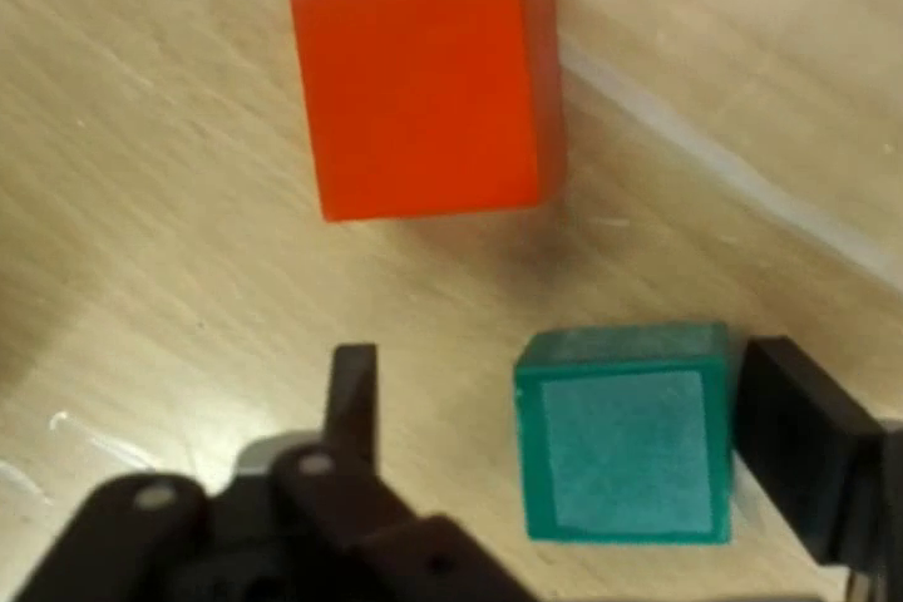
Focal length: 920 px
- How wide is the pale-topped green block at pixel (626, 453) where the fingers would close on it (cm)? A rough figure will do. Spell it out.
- four centimetres
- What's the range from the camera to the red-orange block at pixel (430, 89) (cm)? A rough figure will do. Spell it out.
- fifteen centimetres
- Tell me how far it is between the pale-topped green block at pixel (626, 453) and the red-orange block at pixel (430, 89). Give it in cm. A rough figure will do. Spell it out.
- seven centimetres
